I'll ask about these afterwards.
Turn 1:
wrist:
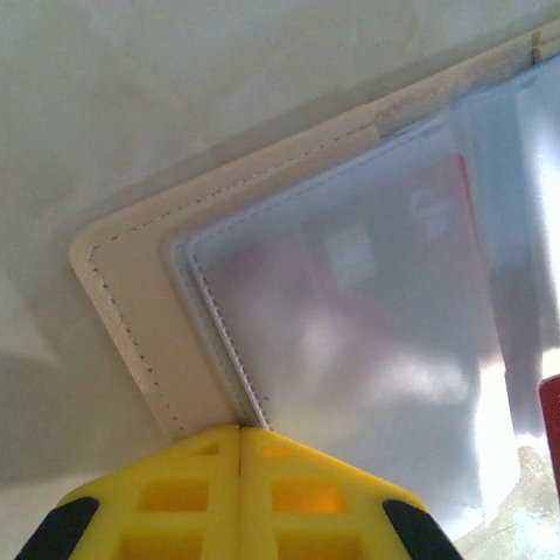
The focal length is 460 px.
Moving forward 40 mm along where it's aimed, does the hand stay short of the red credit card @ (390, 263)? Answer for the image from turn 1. no
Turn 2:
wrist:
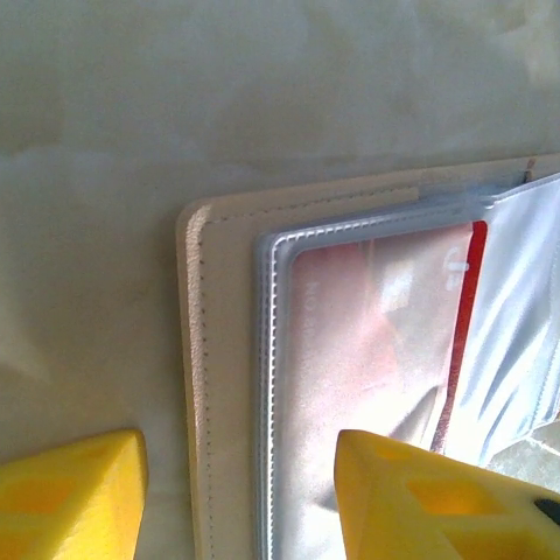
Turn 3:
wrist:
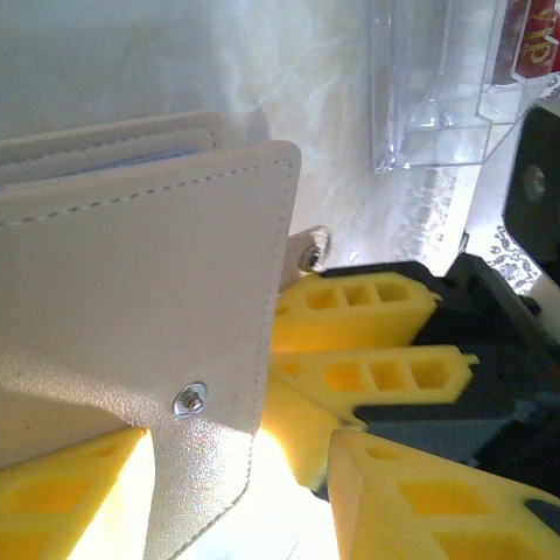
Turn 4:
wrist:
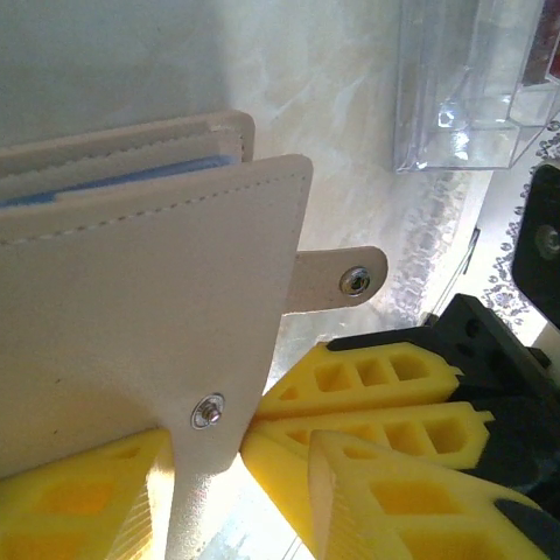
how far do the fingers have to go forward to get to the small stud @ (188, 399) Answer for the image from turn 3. 7 mm
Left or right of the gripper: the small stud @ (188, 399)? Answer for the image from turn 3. left
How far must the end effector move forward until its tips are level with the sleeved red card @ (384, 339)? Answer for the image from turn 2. 13 mm
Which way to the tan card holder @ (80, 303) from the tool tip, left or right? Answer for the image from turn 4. left
